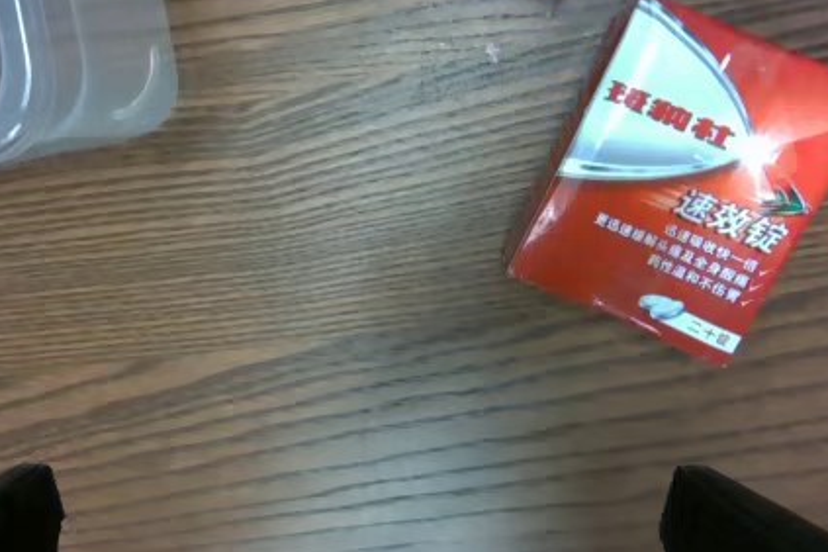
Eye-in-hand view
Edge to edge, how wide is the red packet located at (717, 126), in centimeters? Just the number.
7.0
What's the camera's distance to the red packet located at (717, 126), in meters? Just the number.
0.176
